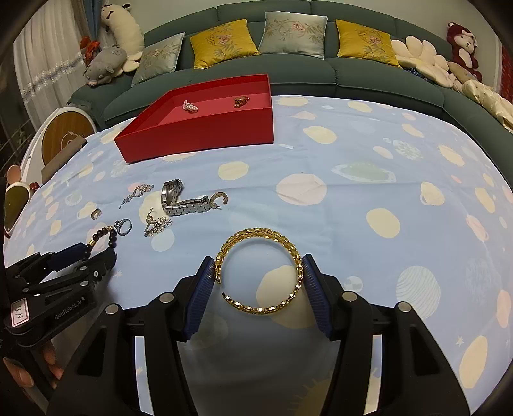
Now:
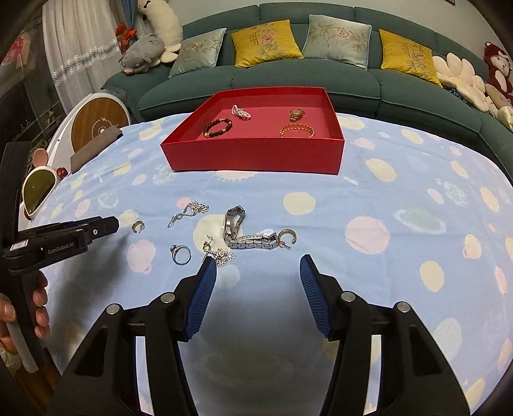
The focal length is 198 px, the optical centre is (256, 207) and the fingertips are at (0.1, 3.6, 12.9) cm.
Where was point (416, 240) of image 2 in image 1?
[360, 190]
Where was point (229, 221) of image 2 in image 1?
[164, 191]
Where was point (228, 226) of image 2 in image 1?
[164, 195]
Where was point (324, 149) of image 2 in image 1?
[254, 120]
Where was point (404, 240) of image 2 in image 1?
[345, 190]
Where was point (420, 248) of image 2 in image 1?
[365, 197]
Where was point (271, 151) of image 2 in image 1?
[206, 129]
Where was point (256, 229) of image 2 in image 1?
[192, 196]
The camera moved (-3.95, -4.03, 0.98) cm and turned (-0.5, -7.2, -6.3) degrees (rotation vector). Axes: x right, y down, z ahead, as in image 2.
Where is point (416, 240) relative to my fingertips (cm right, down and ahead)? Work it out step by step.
Same point in image 1: (360, 190)
Lens distortion: too large to triangulate
Depth by eye ≈ 15.2 cm
Right of the camera ≈ 16.5 cm
Down from the camera ≈ 3.4 cm
Offset = (right, down, depth) - fingertips = (16.5, 3.4, 15.2) - (0.1, 3.6, 12.9) = (16.4, -0.2, 2.3) cm
If I closed now, would that point be between the fingertips? no
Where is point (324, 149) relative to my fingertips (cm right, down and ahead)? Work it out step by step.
Same point in image 1: (254, 120)
Lens distortion: too large to triangulate
Depth by eye ≈ 20.6 cm
Right of the camera ≈ 7.7 cm
Down from the camera ≈ -6.5 cm
Offset = (right, down, depth) - fingertips = (7.7, -6.5, 20.6) - (0.1, 3.6, 12.9) = (7.6, -10.1, 7.7) cm
If I closed now, would that point be between the fingertips? no
